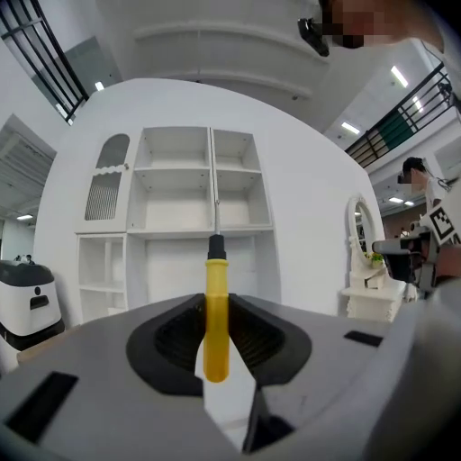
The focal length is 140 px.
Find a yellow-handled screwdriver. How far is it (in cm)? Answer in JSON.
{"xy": [216, 311], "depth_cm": 9.4}
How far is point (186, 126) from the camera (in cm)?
69.5
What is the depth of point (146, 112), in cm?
103.8
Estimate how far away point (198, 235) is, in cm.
68.2
